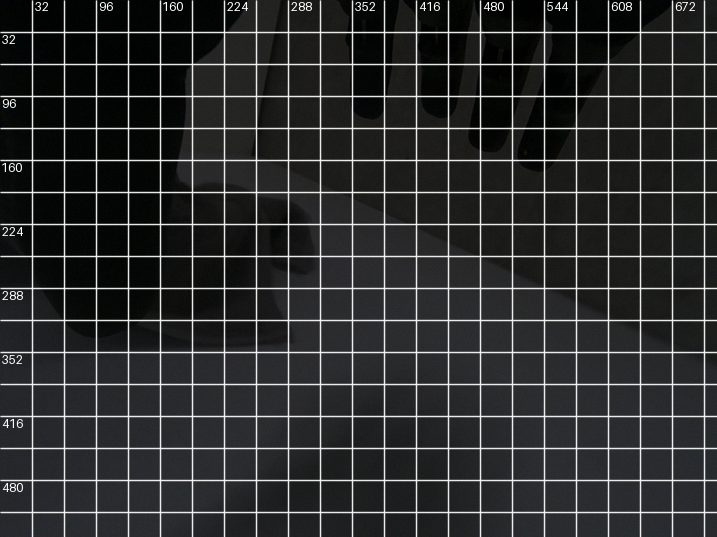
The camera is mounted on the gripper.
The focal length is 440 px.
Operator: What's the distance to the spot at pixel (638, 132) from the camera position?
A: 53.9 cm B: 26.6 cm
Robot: A
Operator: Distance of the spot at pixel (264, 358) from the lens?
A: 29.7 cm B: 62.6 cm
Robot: A
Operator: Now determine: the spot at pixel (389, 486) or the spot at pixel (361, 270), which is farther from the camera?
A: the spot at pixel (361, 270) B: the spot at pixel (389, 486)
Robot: A
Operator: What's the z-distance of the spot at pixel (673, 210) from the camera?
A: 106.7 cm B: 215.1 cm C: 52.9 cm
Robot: C
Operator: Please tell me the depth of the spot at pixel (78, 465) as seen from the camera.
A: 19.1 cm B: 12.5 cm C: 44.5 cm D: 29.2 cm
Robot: A
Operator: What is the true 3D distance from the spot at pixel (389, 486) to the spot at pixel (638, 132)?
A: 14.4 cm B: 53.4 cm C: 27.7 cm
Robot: B
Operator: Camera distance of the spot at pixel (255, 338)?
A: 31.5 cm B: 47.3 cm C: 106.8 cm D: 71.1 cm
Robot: A
